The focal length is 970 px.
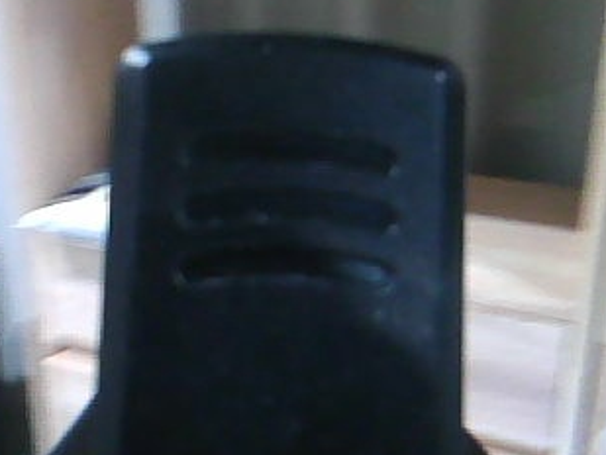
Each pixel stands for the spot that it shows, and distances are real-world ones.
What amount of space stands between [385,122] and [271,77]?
12 mm

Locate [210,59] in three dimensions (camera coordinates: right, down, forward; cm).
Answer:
(-0.9, -1.7, 9.7)

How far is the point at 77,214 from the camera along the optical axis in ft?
3.393

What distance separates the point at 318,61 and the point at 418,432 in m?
0.037

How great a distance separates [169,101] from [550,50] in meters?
1.122

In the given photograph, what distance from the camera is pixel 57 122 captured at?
1.101 meters

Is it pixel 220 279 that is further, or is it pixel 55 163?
pixel 55 163

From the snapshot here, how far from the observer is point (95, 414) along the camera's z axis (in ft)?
0.292

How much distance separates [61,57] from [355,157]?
3.451 ft

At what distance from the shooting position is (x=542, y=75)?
1173mm

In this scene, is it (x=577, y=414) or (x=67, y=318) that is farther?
(x=67, y=318)

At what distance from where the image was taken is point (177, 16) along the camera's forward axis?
4.156 feet

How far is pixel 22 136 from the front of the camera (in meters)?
1.038

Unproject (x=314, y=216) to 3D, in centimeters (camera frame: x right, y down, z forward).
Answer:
(0.1, -0.1, 9.6)

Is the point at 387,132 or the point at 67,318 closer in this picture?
the point at 387,132

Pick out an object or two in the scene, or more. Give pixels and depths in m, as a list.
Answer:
- stapler [287,369]: 0.091 m

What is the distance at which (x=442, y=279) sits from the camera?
0.096m

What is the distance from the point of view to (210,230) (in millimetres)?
94
